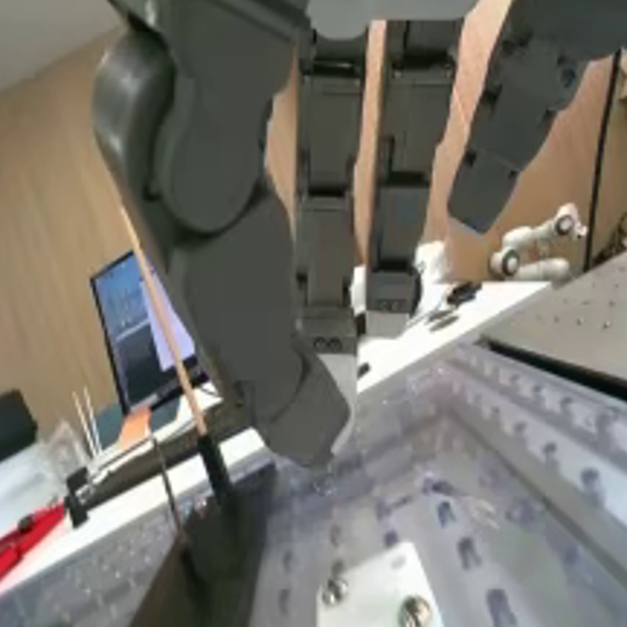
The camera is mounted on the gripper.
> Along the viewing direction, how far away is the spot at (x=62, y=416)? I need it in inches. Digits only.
108.2
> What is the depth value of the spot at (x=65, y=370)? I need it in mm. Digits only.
2740
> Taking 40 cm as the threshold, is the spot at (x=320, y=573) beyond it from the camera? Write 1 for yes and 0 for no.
0
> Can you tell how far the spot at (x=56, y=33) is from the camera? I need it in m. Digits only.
2.436
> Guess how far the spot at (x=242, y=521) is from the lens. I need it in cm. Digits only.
23.9
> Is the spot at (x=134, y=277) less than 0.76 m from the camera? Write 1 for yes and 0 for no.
0
